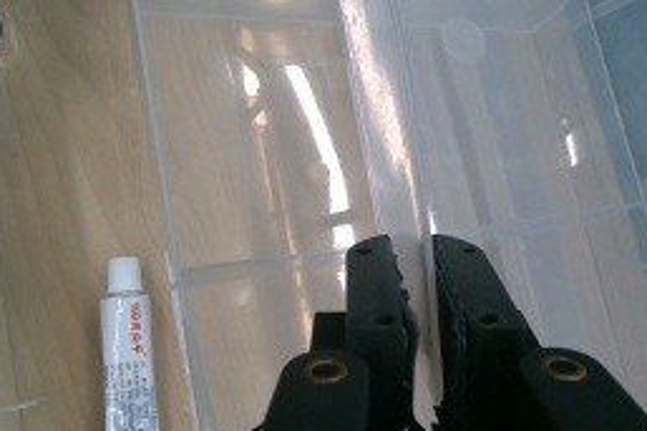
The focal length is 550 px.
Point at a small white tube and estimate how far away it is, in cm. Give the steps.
Position in the image: (132, 359)
Edges: (104, 356), (152, 355)
Size in the image = √((152 - 104)² + (356 - 355)²) = 48 px
True size ≈ 1.9 cm
Distance = focal length · true size / size in the image = 550 · 1.9 / 48 = 21.8 cm
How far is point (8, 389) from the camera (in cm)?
23.2
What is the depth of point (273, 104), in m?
0.30
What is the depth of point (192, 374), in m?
0.26
